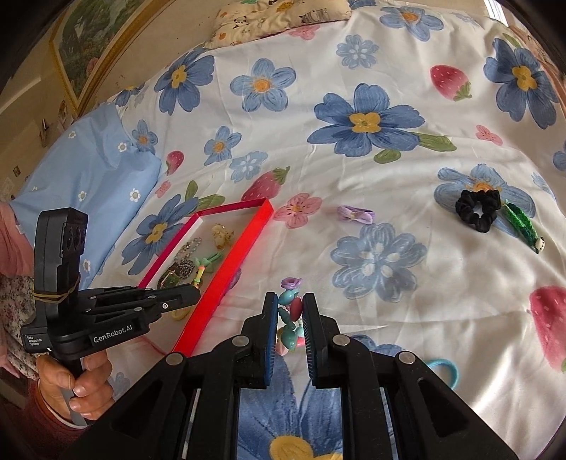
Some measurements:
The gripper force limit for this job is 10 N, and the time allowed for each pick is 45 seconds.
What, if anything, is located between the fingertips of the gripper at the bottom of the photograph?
A small object with teal and pink parts is between the fingertips.
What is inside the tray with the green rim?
The rim is red; it holds small accessories.
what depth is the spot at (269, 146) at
20.9 in
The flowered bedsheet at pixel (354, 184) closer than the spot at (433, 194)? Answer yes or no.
no
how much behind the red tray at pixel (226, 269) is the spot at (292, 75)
6.7 in
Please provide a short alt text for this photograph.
A gripper reaches over a floral bedsheet scattered with small hair accessories beside a red-edged tray.
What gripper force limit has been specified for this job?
The specified gripper force limit is 10 N.
